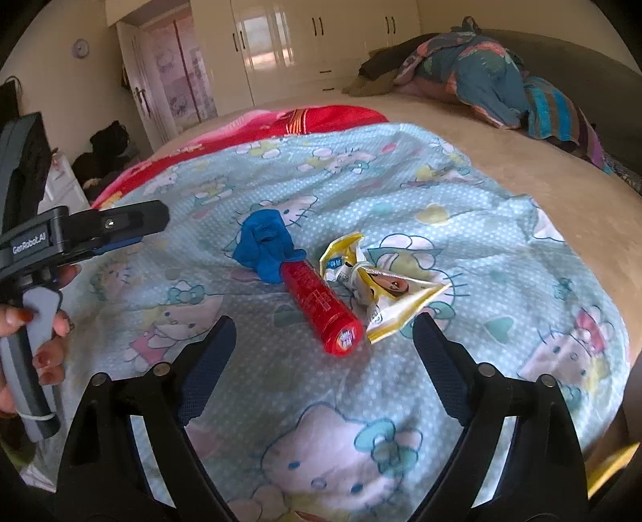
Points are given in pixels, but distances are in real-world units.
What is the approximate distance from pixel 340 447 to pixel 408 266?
0.507 feet

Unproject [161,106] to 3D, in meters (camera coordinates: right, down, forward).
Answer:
(-2.130, -1.990, 2.330)

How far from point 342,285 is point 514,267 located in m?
0.169

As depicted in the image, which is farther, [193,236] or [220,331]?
[193,236]

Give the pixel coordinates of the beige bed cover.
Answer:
(561, 181)

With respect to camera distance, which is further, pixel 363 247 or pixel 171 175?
pixel 171 175

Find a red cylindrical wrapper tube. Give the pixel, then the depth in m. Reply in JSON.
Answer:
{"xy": [321, 307], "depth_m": 0.166}

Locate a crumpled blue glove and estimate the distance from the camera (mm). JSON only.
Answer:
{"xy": [263, 249], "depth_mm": 208}

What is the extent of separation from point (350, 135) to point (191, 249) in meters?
0.352

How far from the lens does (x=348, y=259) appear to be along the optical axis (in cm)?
21.4

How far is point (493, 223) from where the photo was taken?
217mm

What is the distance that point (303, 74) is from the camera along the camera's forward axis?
2050 mm

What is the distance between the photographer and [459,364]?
72mm

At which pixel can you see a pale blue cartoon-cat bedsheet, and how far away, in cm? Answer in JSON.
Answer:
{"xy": [361, 402], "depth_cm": 13.4}

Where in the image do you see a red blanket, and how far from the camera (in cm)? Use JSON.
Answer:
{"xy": [321, 119], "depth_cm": 53.9}

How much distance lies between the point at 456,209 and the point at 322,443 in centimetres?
24.6

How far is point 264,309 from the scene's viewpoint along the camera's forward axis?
0.202 metres

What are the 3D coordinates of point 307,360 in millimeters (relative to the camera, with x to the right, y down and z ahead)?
(-9, 72, 160)

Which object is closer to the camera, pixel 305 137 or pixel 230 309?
pixel 230 309

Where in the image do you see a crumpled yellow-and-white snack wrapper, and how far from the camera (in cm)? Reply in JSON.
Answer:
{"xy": [377, 289], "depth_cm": 18.0}

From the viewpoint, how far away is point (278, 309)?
20.1cm

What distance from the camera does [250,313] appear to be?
0.199 meters

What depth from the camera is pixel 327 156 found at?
420mm
